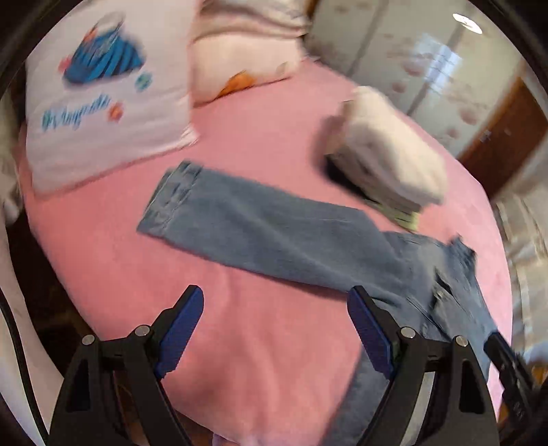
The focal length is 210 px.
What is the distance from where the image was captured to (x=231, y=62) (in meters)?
0.409

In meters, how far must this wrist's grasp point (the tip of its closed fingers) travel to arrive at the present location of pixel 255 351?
0.146

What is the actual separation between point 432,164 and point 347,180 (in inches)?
8.46

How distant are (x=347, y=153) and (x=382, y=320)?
379 millimetres

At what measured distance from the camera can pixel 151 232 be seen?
26.3 cm

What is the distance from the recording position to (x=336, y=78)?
3.270 ft

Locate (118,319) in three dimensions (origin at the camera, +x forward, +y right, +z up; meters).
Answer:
(0.194, -0.193, -0.108)

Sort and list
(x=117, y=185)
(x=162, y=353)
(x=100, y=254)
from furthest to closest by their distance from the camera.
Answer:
(x=117, y=185), (x=100, y=254), (x=162, y=353)

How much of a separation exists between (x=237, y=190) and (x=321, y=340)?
26.0 centimetres

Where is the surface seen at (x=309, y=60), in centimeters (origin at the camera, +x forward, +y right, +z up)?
(112.4, 25.6, 123.0)

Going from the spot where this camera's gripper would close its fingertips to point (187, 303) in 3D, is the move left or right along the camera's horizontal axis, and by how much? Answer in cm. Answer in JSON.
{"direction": "left", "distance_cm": 4.1}

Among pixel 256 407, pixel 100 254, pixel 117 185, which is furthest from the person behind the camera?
pixel 117 185

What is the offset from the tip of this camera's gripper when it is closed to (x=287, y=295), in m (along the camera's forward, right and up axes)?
(0.142, 0.018, -0.049)

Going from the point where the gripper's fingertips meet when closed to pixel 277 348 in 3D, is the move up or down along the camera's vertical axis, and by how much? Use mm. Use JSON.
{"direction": "down", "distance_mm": 108}

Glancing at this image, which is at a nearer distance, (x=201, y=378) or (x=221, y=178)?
(x=201, y=378)

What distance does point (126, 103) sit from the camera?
0.736ft

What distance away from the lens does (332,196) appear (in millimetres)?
399

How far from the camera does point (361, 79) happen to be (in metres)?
1.522

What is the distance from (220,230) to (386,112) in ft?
1.408

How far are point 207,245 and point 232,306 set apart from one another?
0.292 feet

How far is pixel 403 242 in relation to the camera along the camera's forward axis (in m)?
0.367

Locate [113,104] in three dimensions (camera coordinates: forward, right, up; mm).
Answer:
(208, -247, 198)

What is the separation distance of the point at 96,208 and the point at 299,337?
0.370 meters

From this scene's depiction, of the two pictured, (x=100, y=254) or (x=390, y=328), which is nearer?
(x=390, y=328)

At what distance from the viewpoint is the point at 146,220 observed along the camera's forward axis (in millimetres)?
270

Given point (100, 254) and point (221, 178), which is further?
point (221, 178)

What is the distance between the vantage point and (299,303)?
270 millimetres
